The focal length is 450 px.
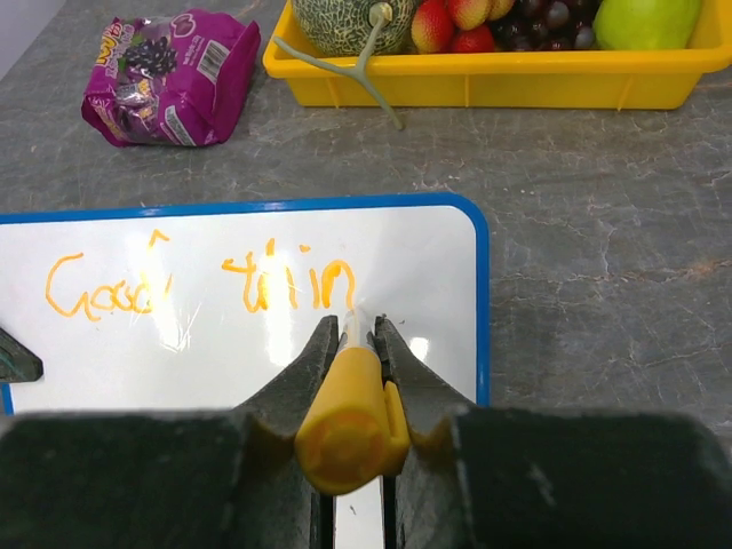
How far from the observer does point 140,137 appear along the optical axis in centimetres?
45.5

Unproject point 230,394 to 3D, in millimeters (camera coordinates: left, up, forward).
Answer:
(74, -65, 245)

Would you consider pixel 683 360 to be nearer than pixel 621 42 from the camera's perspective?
Yes

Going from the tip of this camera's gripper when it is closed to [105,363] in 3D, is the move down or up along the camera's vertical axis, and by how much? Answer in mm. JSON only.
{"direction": "down", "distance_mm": 34}

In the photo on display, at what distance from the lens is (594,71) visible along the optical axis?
33.4 cm

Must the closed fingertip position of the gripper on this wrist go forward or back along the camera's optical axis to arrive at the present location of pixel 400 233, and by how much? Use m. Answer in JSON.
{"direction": "forward", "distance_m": 0.067}

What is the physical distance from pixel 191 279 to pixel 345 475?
19.9cm

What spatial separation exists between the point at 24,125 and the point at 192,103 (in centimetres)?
30.1

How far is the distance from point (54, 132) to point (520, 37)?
533mm

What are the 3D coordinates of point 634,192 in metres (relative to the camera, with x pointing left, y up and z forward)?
(-0.208, 0.063, 0.341)

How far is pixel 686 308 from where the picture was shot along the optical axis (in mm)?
297

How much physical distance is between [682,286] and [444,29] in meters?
0.277

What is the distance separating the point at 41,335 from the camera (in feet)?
0.888

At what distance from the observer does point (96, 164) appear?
1.607 ft

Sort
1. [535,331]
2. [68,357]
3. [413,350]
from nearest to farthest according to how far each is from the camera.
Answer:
[413,350] → [68,357] → [535,331]

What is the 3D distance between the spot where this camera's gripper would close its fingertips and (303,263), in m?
0.088

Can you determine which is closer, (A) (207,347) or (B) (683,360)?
(A) (207,347)

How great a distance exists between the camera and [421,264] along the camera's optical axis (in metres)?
0.216

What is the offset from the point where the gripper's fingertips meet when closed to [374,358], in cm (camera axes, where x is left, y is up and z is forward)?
(-0.5, -0.2, -4.2)

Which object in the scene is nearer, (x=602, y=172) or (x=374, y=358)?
(x=374, y=358)

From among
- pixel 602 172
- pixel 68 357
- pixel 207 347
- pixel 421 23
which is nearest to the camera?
pixel 207 347

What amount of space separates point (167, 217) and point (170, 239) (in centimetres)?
1.2

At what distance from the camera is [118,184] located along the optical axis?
0.467m

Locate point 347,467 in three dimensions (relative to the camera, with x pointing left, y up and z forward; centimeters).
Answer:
(0.3, -3.0, 6.9)

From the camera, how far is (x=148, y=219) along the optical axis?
9.64 inches

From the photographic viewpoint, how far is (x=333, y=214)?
0.730ft

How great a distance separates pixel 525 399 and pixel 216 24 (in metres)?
0.449
